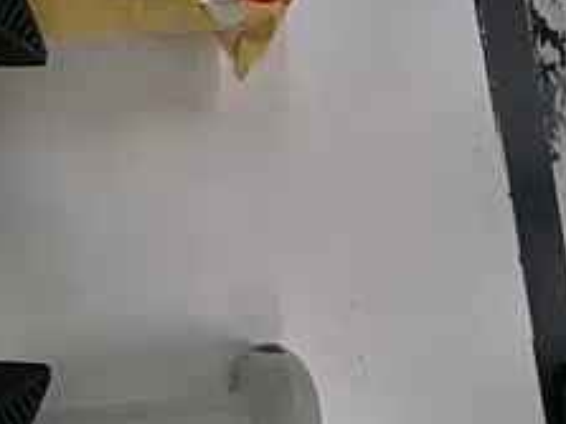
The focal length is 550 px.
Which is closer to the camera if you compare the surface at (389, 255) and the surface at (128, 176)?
The surface at (128, 176)
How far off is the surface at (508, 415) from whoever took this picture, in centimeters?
Approx. 47.3 centimetres
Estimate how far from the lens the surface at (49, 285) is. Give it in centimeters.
Approx. 25.5 centimetres
